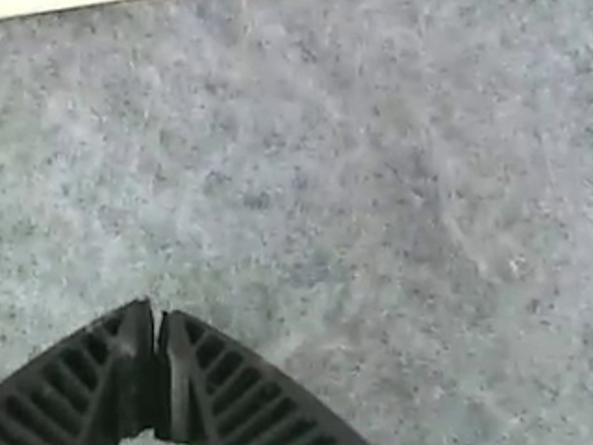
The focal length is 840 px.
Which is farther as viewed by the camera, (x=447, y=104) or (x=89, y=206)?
(x=447, y=104)

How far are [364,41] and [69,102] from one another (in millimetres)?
72

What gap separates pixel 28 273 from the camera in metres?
0.16

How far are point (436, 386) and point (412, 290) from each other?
0.02 m

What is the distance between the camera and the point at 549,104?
0.22 m

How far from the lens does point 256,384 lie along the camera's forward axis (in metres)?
0.11

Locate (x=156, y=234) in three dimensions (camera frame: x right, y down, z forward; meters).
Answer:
(-0.029, 0.003, 0.173)

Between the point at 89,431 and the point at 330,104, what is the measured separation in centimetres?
11.0

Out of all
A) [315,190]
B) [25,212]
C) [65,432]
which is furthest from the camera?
[315,190]

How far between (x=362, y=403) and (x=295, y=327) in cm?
2.1

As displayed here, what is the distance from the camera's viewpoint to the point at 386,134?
0.649 feet

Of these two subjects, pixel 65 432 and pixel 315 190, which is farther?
pixel 315 190

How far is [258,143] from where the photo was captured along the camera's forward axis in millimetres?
186

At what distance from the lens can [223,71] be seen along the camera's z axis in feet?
0.61

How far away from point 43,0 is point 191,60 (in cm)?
3.4

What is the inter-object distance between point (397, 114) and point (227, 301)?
62mm

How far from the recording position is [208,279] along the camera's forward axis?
0.574 ft

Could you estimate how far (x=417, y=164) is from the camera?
19.9 centimetres

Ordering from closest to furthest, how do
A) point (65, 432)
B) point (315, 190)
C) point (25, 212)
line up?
point (65, 432) < point (25, 212) < point (315, 190)

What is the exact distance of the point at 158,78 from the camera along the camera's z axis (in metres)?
0.18

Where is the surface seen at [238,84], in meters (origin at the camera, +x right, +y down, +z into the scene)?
(-0.013, -0.031, 0.187)

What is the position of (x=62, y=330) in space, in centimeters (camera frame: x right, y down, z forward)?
(-4.6, 2.1, 16.2)
